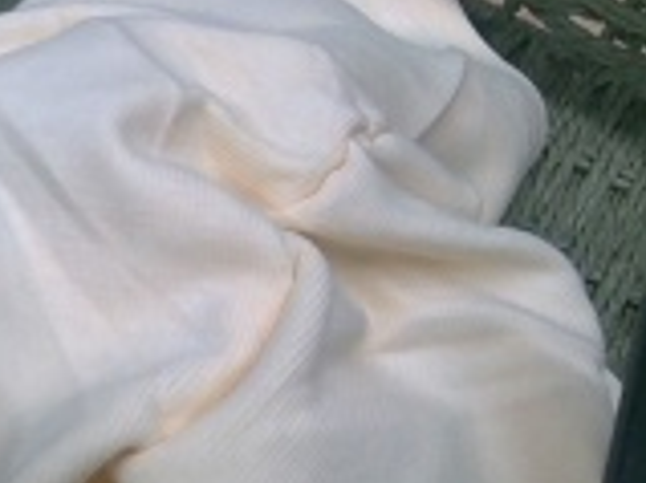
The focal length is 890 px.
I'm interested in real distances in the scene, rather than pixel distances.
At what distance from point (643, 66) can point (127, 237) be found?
0.595 feet

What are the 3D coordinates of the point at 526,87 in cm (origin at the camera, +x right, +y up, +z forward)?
(4.2, 3.3, 20.7)

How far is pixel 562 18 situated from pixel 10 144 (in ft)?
0.569

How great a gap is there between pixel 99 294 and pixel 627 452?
54 millimetres

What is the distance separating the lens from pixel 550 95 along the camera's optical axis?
23.4 cm

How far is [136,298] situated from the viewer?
8.1 cm

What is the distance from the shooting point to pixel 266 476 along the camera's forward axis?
84mm

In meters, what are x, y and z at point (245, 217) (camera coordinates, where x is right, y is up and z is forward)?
(-0.008, 0.002, 0.085)

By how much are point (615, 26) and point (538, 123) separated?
0.041m

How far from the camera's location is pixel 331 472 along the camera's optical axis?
0.079 m

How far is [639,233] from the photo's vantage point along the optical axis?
8.67 inches

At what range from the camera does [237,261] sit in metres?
0.083

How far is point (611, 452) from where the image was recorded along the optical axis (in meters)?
0.097

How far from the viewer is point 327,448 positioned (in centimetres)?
7.8

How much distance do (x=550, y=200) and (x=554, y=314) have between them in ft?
0.398

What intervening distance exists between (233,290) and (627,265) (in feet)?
0.502

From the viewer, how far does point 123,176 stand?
0.086 metres

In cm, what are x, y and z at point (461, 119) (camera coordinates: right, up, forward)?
(2.4, 2.2, 17.3)
